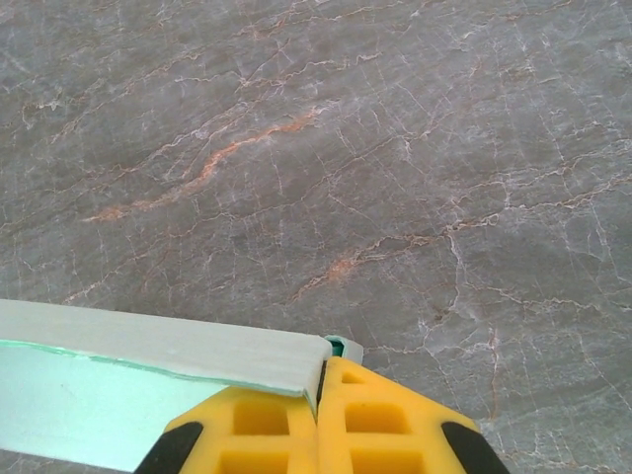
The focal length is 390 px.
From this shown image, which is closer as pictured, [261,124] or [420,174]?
[420,174]

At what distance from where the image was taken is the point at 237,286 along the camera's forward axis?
0.226 m

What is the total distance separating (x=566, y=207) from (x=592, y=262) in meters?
0.030

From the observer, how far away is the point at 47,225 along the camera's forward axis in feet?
0.898

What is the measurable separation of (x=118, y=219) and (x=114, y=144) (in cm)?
6.1

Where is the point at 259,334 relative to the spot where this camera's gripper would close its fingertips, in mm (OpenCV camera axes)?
(-15, -11, 0)

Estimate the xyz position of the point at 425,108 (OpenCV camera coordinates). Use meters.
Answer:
(0.063, -0.076, 0.232)

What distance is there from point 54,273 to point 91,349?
21.6cm

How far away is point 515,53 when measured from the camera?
22.8 centimetres

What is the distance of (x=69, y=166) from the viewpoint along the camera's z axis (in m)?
0.286

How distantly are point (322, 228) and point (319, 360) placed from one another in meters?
0.144

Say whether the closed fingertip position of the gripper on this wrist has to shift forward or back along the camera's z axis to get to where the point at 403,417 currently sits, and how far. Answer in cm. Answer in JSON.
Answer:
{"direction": "back", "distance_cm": 2.4}

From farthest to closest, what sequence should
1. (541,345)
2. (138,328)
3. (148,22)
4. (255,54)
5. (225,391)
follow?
1. (148,22)
2. (255,54)
3. (541,345)
4. (138,328)
5. (225,391)

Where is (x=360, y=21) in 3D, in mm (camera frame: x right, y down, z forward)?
(28, -145, 262)

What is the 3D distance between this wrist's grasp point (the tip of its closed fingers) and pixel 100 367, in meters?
0.059

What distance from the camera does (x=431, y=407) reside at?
0.068 m

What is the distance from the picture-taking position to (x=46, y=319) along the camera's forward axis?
3.89 inches

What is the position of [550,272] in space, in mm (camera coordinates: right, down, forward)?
(114, 19, 189)

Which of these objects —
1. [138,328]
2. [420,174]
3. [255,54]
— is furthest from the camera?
[255,54]

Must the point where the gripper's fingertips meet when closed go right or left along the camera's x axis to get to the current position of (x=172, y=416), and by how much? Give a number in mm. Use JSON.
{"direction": "left", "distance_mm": 38}

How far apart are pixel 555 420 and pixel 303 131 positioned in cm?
20.3

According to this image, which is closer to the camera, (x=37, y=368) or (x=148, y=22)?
(x=37, y=368)

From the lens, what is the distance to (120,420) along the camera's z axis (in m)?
0.102

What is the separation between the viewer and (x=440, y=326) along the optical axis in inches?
7.62

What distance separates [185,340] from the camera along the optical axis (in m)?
0.089

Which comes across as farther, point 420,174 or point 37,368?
point 420,174

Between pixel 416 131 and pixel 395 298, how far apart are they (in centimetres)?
9.9
